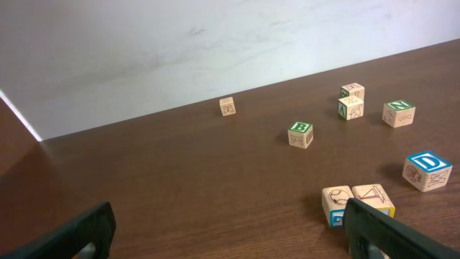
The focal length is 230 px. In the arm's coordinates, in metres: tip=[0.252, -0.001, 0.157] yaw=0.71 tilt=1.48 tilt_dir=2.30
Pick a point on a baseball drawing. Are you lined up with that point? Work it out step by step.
Baseball drawing: pixel (339, 196)
Going straight down, the gripper lands: below the image
Offset right in the image ≈ 0.090 m
Offset up in the image ≈ 0.114 m
Image right, in the arm's axes = (cos(yaw), sin(yaw)) = (cos(0.71), sin(0.71)) = (0.758, 0.652)
Image up, in the arm's axes = (-sin(yaw), cos(yaw)) = (-0.652, 0.758)
Move = offset right × image right + offset up × image up = 0.090 × (0.758, 0.652) + 0.114 × (-0.652, 0.758) = (-0.006, 0.145) m
Target = tip + move = (0.252, -0.001) + (-0.006, 0.145) = (0.246, 0.144) m
Length of the move = √((-0.006)² + 0.145²) = 0.145 m
Lined up (within 0.02 m)? 0.145 ≥ 0.02, so no
